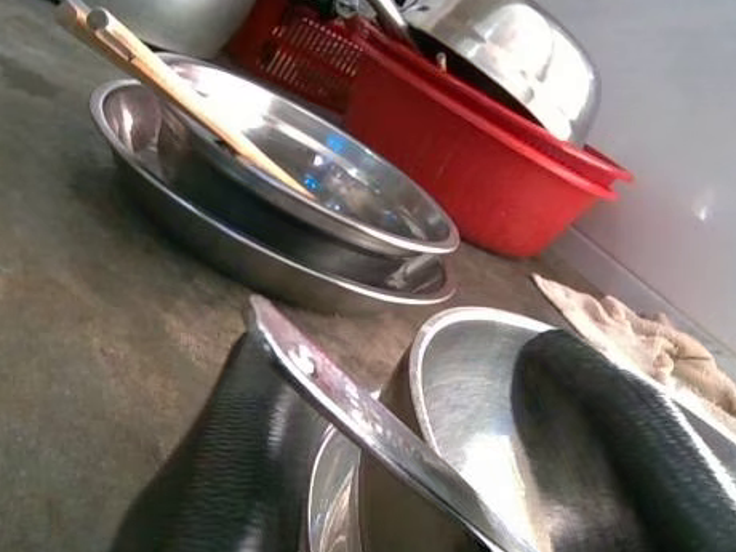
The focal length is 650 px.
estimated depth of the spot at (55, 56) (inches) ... 15
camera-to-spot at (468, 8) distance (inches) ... 21
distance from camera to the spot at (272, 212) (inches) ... 10
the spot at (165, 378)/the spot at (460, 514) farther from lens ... spot at (165, 378)
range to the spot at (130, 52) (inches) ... 7
